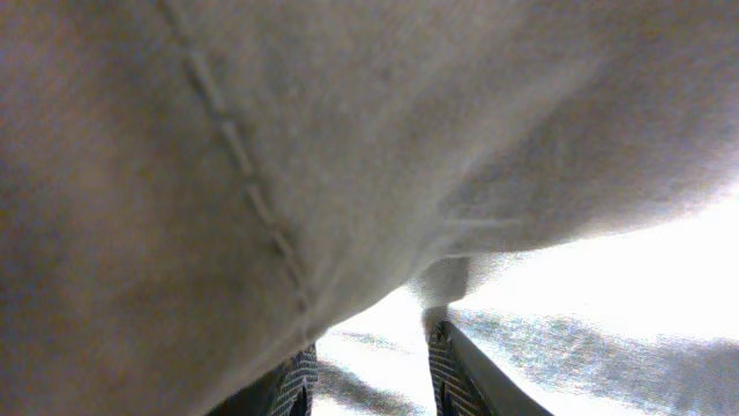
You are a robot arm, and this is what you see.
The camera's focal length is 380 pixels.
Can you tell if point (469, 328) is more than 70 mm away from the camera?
yes
